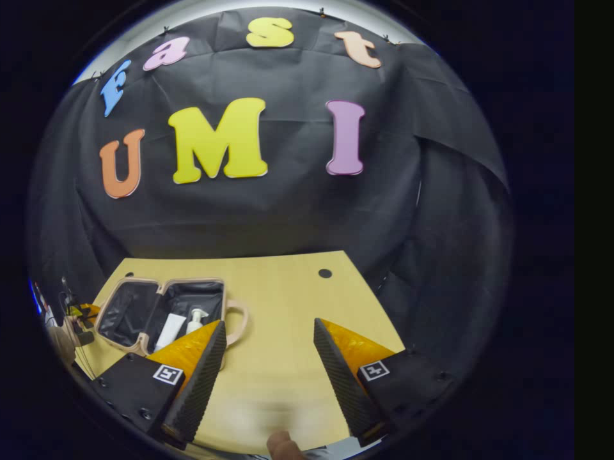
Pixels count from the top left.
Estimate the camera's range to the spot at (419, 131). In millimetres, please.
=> 723 millimetres.
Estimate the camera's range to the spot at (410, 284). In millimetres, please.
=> 975 millimetres.
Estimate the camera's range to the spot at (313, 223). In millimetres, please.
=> 787 millimetres.
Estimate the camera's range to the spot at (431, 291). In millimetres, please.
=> 847 millimetres.
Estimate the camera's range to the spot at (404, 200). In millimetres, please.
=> 845 millimetres.
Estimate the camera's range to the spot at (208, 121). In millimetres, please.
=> 534 millimetres.
